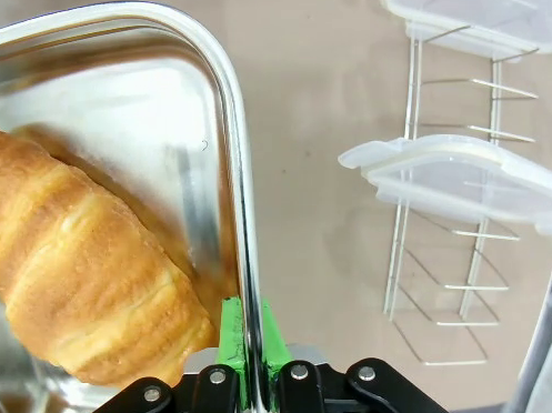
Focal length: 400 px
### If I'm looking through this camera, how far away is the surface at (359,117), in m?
~0.353 meters

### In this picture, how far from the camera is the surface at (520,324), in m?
~0.406 meters

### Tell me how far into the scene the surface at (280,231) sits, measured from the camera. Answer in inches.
~14.7 inches

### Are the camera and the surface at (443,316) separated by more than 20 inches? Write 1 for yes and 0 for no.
0

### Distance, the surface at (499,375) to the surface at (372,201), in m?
~0.291 meters

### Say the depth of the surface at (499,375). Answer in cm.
~42.2 centimeters

